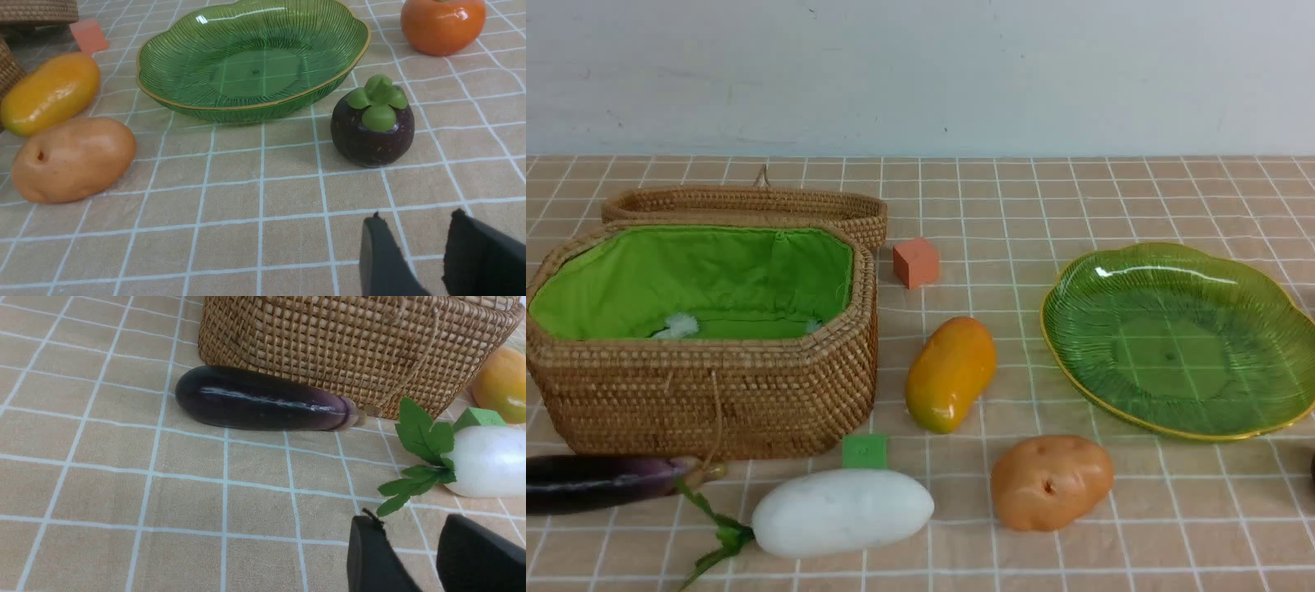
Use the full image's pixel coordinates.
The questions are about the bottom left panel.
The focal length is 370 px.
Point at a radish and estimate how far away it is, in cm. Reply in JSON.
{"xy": [488, 460], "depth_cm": 27.1}
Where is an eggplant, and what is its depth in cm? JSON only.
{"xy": [263, 399], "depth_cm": 27.0}
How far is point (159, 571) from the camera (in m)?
0.195
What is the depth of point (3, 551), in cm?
17.9
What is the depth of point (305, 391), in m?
0.288
